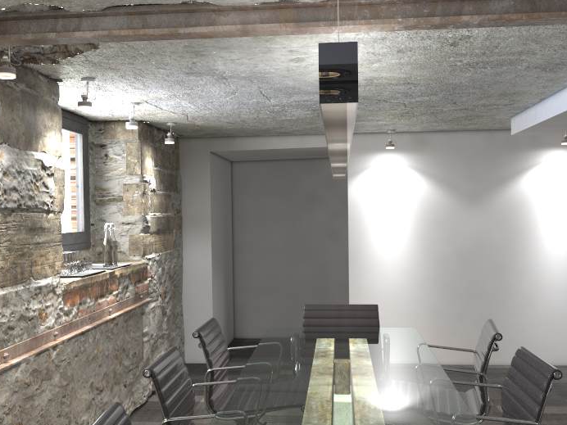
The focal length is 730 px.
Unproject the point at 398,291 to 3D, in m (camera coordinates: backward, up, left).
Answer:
(-6.73, -0.73, -1.06)

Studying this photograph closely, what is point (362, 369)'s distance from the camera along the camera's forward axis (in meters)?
3.28

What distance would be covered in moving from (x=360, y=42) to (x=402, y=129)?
136 inches

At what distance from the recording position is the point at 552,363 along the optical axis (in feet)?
21.7

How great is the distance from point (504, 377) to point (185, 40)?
4.40 metres

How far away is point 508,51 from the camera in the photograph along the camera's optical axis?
3.39 meters

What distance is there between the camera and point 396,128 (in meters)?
6.39

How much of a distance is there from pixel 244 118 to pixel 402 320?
2510 millimetres

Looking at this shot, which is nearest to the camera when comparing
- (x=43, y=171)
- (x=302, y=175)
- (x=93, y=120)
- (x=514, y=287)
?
(x=43, y=171)

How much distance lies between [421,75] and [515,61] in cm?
52

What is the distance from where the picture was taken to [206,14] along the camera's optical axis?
2586mm

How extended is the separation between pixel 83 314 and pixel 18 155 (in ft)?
3.78

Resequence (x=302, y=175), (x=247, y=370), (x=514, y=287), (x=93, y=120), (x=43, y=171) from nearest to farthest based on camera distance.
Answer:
(x=247, y=370), (x=43, y=171), (x=93, y=120), (x=514, y=287), (x=302, y=175)

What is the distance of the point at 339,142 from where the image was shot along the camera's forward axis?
211 centimetres

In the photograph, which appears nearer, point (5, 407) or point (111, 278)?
point (5, 407)

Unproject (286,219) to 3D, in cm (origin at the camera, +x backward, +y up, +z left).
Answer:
(-818, -8, -3)

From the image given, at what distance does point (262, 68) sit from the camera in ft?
12.0

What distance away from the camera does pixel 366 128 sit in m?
6.42

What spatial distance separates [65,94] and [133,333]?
182 cm

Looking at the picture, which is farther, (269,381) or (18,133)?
(18,133)

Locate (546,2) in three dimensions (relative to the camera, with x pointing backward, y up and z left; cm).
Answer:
(-250, 71, -89)

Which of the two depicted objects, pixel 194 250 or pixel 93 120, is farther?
pixel 194 250

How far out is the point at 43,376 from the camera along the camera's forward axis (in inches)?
140
